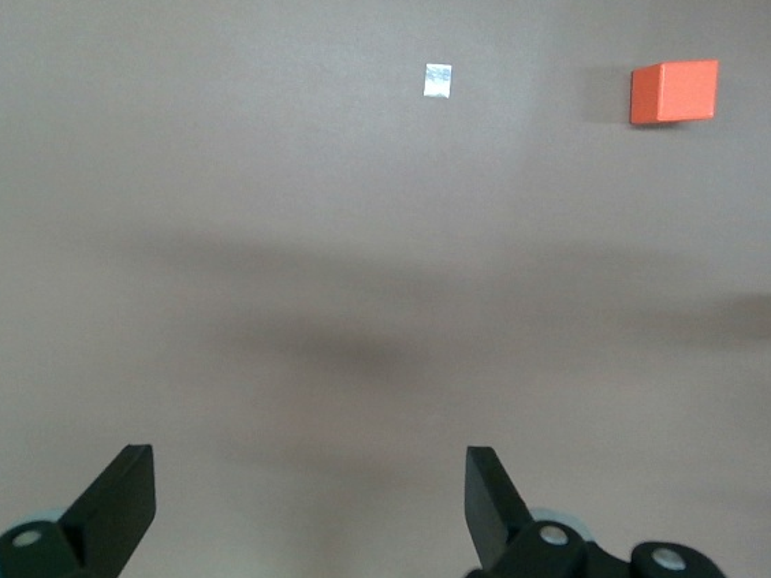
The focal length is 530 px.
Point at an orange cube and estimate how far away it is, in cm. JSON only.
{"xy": [673, 92], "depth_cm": 45.5}
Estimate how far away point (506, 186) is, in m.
0.519
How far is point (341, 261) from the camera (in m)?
0.535
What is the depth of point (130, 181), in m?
0.521
